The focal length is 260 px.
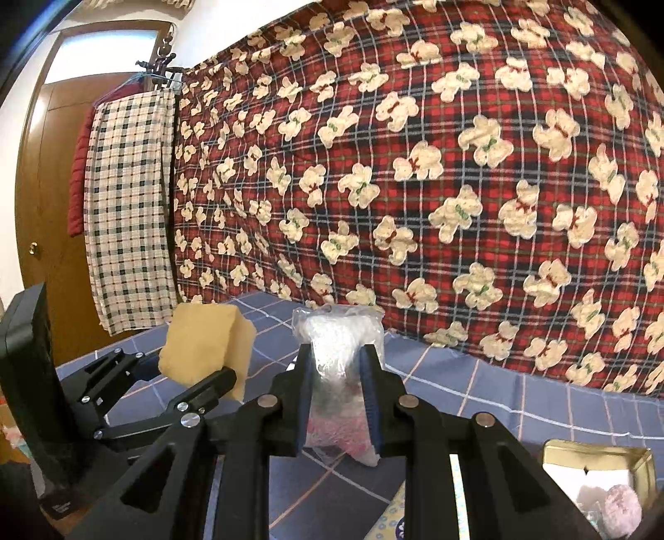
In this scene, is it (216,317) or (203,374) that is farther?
(216,317)

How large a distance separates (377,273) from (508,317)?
22.4cm

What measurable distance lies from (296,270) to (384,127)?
33.3 centimetres

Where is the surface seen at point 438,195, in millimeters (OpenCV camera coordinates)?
(143, -126, 317)

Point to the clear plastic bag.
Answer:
[338,337]

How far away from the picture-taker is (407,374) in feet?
1.13

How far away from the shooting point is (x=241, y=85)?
49.1 cm

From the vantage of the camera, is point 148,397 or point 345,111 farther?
point 345,111

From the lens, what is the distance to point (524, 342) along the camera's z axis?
313mm

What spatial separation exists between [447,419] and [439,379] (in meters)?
0.30

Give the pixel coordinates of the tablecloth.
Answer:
(477,399)

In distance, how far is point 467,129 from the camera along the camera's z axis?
260 mm

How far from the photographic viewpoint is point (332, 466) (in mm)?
205

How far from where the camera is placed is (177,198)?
785 millimetres

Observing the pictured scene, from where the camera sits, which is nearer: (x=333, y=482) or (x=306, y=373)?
(x=306, y=373)

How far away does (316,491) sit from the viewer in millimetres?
177

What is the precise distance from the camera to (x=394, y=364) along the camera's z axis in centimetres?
36.8

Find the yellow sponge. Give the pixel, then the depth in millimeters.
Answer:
[199,345], 156 millimeters

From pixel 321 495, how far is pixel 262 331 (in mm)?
327

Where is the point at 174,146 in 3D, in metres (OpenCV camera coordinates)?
(-0.622, -0.540, 0.728)
